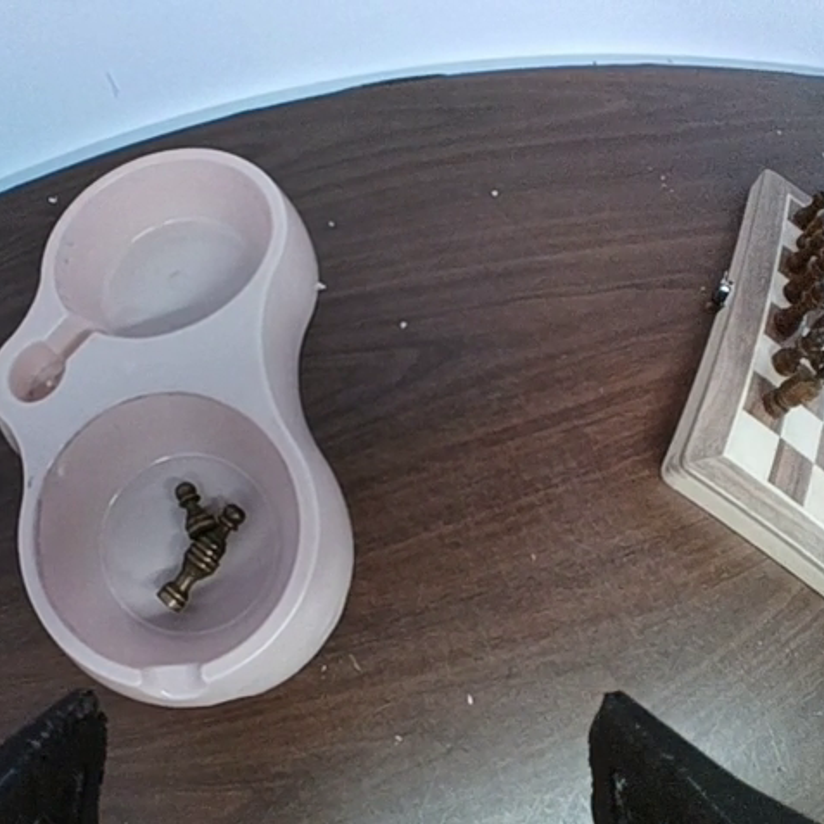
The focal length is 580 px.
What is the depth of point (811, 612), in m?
0.26
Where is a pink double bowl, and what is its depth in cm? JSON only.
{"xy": [145, 375], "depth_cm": 25.6}
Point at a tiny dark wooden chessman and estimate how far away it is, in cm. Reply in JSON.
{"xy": [208, 531], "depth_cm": 26.9}
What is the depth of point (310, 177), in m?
0.36
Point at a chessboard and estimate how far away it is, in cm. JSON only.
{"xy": [774, 450], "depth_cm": 26.5}
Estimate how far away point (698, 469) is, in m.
0.26
